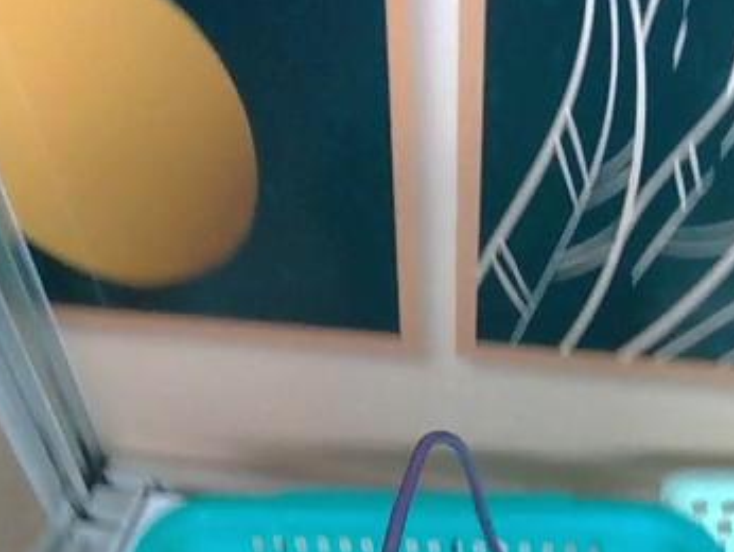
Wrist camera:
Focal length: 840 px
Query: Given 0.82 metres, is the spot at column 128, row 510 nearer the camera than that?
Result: Yes.
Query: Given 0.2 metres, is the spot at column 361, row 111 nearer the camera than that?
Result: No.
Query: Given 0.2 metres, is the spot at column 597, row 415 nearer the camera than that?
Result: No.
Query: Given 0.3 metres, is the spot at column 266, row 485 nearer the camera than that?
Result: No.
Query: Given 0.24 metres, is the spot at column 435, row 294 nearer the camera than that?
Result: No.
